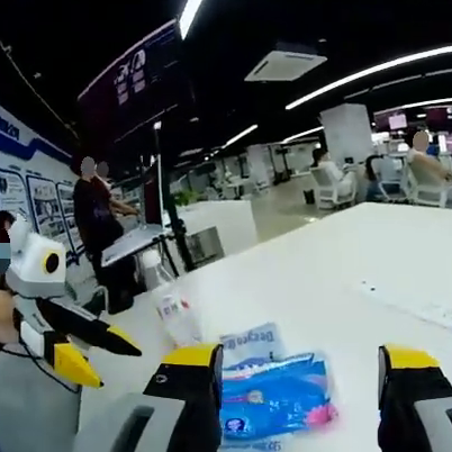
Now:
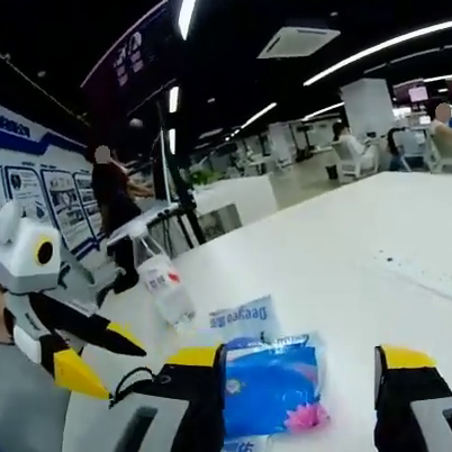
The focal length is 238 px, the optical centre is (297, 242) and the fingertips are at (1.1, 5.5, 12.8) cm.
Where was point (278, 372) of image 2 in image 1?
[292, 382]
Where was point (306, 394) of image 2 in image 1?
[318, 397]
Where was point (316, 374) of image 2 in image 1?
[325, 382]
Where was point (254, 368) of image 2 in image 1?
[271, 380]
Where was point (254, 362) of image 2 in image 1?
[270, 376]
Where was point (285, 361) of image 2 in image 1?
[296, 373]
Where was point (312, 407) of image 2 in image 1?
[324, 407]
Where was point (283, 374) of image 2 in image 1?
[297, 383]
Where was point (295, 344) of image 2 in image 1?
[302, 361]
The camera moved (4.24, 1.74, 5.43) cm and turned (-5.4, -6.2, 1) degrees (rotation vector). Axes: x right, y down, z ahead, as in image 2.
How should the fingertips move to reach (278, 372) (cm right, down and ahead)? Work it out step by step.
In image 1: (292, 382)
Lens distortion: too large to triangulate
Depth ~ 18.4 cm
Right of the camera ~ -1.7 cm
Down from the camera ~ 11.3 cm
Offset = (right, down, depth) - fingertips = (-1.7, 11.3, 18.4) - (1.1, 5.5, 12.8) = (-2.8, 5.8, 5.6) cm
Between the fingers? no
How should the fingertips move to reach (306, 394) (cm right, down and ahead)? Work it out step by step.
In image 1: (318, 397)
Lens distortion: too large to triangulate
Depth ~ 16.6 cm
Right of the camera ~ 0.7 cm
Down from the camera ~ 12.4 cm
Offset = (right, down, depth) - fingertips = (0.7, 12.4, 16.6) - (1.1, 5.5, 12.8) = (-0.4, 6.9, 3.8) cm
Between the fingers? no
